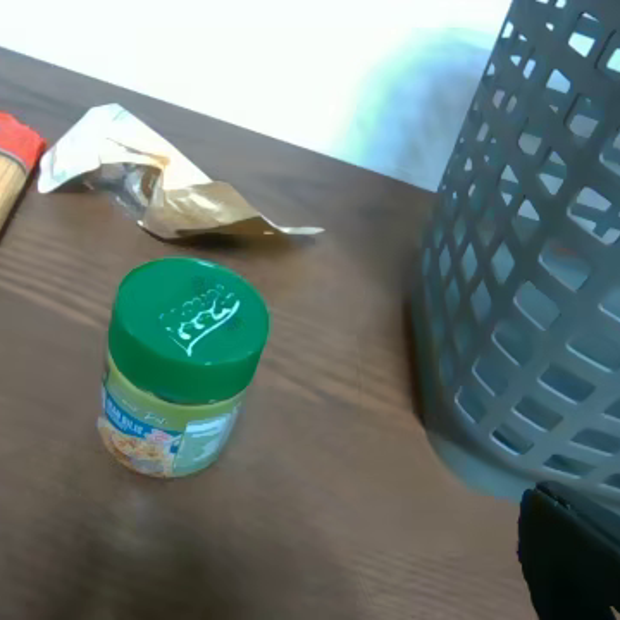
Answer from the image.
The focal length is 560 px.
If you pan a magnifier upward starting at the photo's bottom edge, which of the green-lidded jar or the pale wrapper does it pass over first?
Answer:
the green-lidded jar
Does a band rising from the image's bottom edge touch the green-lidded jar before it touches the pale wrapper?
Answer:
yes
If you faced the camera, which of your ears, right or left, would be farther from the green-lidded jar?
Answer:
left
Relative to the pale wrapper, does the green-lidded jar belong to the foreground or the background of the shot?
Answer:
the foreground
